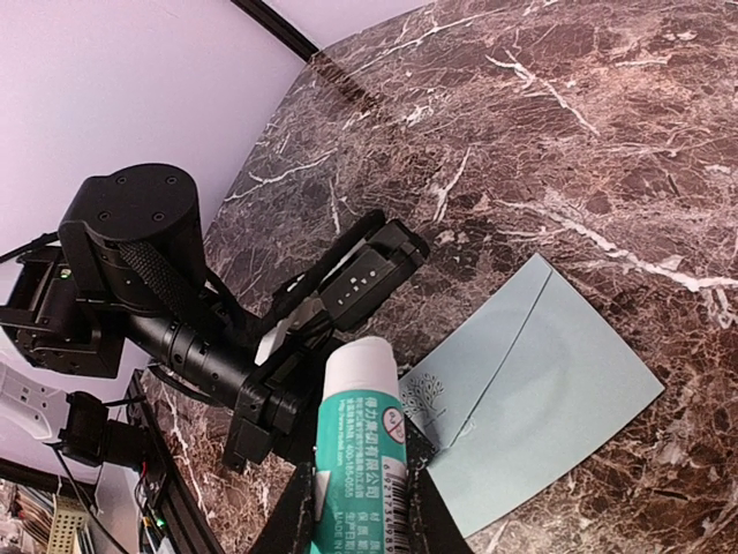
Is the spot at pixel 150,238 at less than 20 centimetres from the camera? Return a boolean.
true
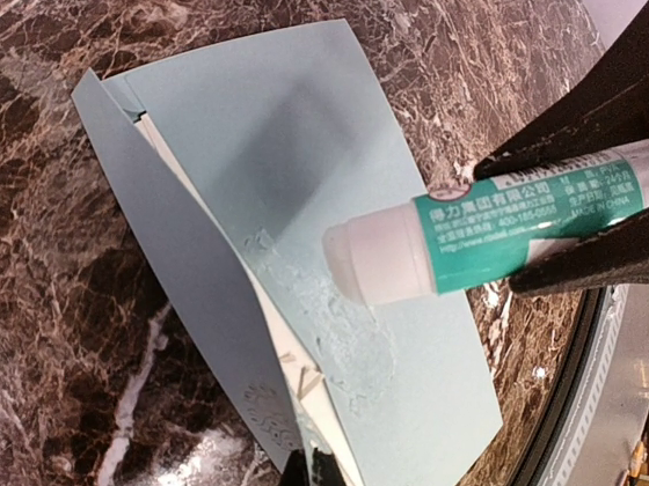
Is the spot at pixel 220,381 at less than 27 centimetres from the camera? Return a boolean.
true
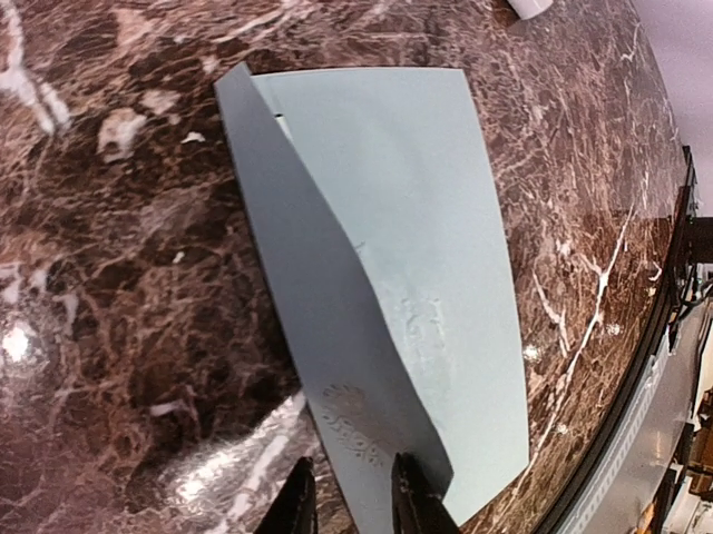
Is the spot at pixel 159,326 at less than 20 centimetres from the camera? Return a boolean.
true
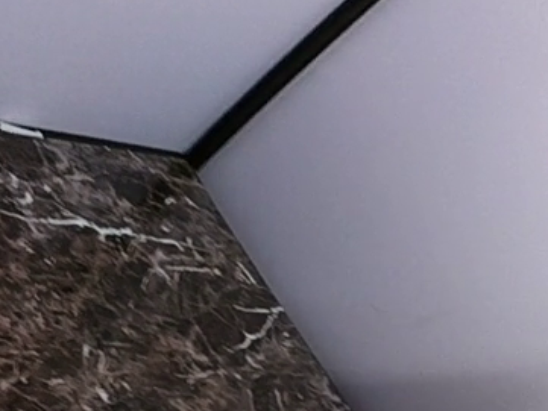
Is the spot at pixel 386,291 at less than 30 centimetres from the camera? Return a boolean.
false
